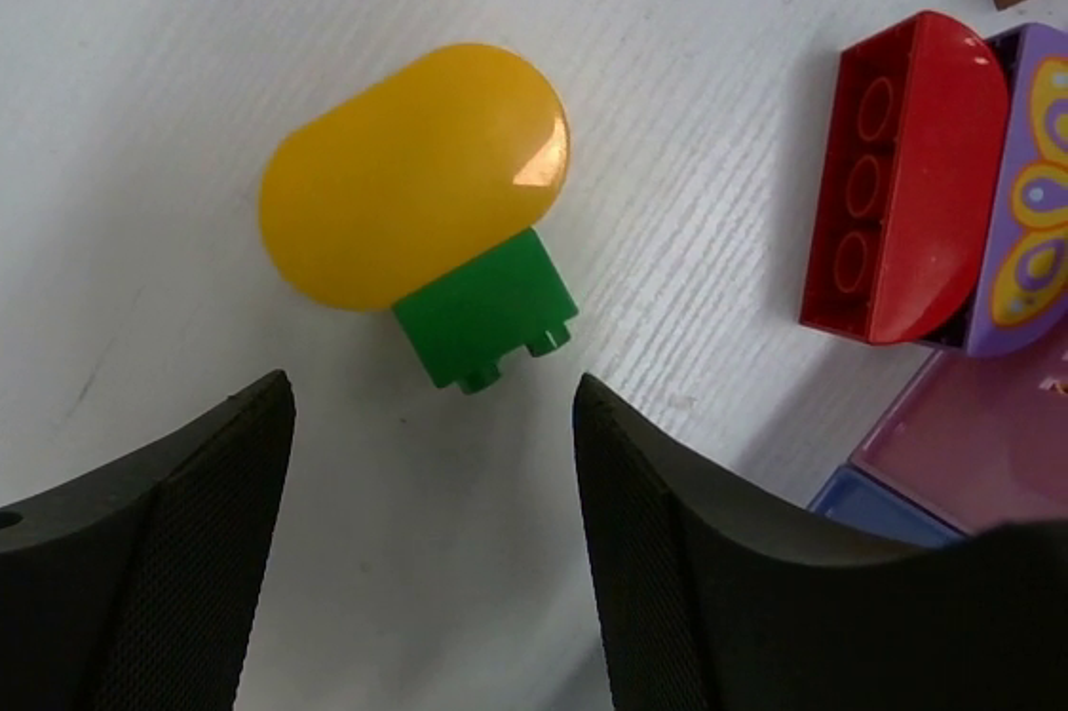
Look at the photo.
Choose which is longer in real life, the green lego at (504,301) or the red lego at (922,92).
red lego
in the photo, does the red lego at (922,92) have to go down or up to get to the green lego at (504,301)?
down
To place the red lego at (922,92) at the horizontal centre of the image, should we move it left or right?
left
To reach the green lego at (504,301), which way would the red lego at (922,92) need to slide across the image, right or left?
left
